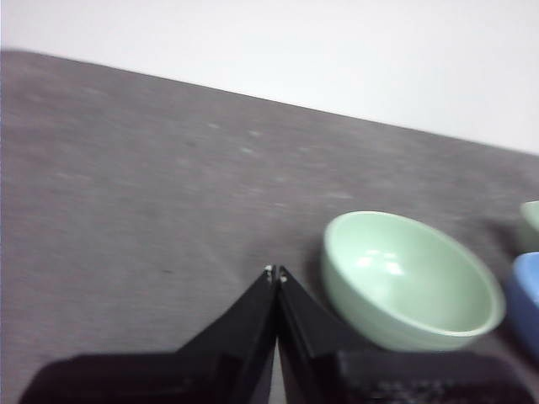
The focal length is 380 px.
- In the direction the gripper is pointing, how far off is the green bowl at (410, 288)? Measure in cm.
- 17.9 centimetres forward.
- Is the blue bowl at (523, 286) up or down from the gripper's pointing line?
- In gripper coordinates, the vertical direction toward the blue bowl at (523, 286) is down.
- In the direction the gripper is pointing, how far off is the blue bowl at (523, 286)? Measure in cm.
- 16.2 centimetres forward.
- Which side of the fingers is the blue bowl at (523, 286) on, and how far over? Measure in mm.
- Roughly 207 millimetres to the right for the blue bowl at (523, 286).
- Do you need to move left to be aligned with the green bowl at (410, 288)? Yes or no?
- no
